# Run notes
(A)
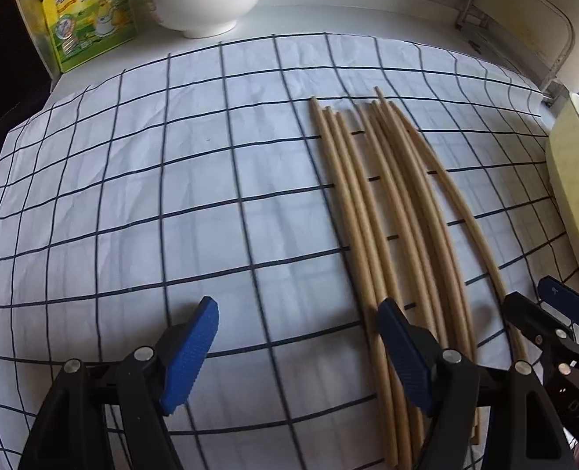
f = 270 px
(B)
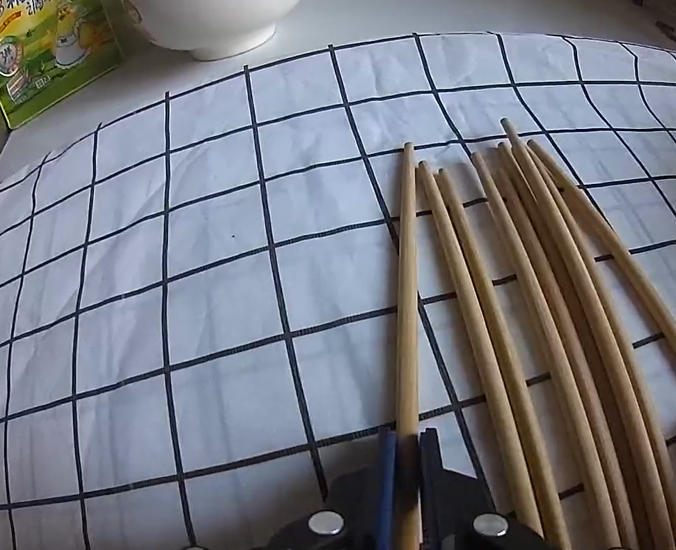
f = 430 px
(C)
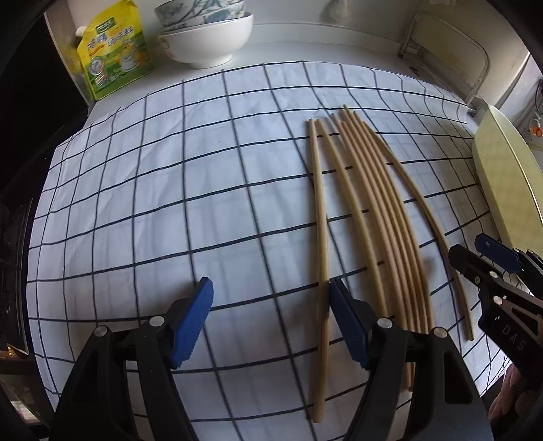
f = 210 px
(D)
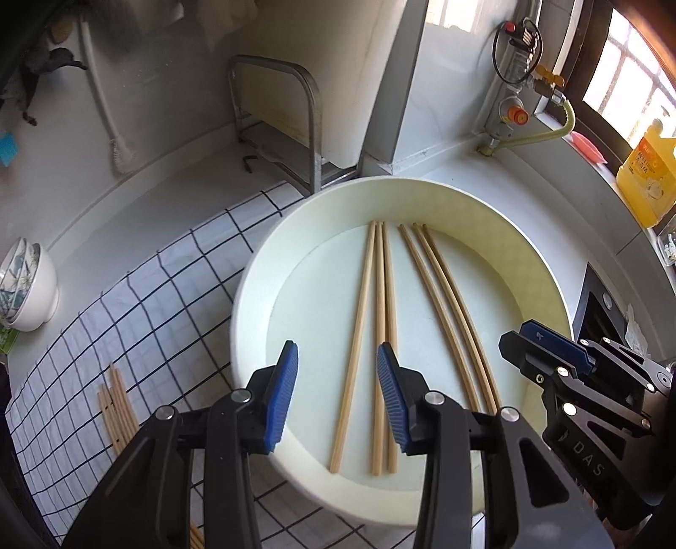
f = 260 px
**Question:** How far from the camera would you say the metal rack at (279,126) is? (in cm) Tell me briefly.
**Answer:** Maybe 28cm.

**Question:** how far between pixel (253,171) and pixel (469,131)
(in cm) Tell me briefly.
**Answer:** Roughly 39cm in a straight line.

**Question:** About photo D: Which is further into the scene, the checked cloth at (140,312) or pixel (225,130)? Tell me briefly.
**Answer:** It would be pixel (225,130).

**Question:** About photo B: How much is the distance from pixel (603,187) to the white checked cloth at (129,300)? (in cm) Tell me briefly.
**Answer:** That's roughly 22cm.

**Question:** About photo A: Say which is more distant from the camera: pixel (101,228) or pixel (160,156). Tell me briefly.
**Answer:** Pixel (160,156) is farther.

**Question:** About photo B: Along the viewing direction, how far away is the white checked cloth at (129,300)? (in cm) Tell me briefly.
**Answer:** Close to 16cm.

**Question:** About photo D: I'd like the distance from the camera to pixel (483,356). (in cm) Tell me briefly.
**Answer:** The depth is 20cm.

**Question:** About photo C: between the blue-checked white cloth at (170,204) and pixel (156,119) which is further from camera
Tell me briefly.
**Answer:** Pixel (156,119) is more distant.

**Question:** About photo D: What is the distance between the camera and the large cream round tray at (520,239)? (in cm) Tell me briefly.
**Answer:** It's roughly 21cm from the lens.

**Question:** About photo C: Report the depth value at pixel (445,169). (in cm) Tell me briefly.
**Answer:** It's roughly 16cm from the lens.

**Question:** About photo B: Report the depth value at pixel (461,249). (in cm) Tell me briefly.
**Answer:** Estimated at 16cm.

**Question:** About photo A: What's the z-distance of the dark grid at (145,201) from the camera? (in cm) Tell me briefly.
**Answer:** It's 14cm away.

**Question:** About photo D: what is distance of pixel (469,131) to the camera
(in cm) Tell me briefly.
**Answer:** 38cm from the camera.

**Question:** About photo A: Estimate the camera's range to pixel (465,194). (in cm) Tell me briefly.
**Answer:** Somewhere near 16cm.

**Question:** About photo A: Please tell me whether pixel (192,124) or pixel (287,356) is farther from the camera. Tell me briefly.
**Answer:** Pixel (192,124) is the farther one.

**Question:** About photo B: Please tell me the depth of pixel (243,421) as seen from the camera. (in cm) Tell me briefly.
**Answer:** It's about 13cm away.

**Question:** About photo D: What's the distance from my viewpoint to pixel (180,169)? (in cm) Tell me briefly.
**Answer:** I'd estimate 34cm.

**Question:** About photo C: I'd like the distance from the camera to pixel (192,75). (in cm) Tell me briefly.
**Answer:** That's 22cm.

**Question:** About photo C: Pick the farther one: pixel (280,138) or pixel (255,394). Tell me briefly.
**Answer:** Pixel (280,138), it's more distant.

